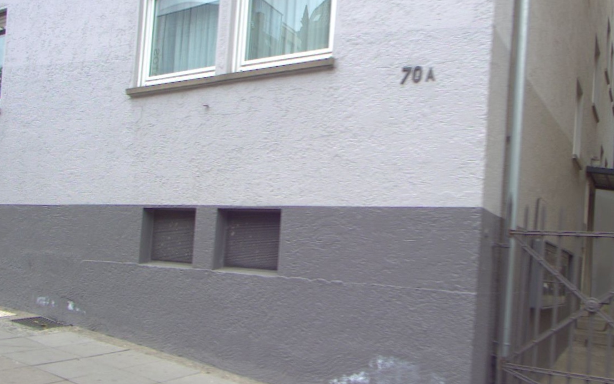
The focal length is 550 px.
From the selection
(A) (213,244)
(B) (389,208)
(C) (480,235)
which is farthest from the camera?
(A) (213,244)

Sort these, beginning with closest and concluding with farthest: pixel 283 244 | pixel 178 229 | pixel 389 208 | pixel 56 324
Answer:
1. pixel 389 208
2. pixel 283 244
3. pixel 178 229
4. pixel 56 324

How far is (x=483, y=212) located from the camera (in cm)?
399

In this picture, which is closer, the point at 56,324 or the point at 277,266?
the point at 277,266

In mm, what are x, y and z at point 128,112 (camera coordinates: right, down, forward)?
(-1959, -819, 6320)

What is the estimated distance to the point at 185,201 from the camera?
568 centimetres

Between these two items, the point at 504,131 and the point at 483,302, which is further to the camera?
the point at 504,131

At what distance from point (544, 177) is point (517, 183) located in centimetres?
189

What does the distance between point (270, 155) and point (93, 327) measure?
9.48 feet

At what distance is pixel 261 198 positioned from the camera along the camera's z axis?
16.9 feet

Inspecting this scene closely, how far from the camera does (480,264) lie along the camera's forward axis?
155 inches

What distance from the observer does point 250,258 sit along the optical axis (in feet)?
17.4

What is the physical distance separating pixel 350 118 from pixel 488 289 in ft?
5.87

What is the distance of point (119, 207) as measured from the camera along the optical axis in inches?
244

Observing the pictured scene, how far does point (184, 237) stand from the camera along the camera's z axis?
578 centimetres

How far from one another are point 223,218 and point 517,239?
2.76 m

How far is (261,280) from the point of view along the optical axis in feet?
16.5

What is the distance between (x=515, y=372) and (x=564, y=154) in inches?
158

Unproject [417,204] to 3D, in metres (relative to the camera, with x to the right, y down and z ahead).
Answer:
(0.87, 0.09, 4.27)

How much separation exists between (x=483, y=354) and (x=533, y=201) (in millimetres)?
2111

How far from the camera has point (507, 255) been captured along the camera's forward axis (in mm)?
4366

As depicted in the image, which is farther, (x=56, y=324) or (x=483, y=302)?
(x=56, y=324)

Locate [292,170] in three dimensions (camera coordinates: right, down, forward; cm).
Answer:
(-12, -17, 498)
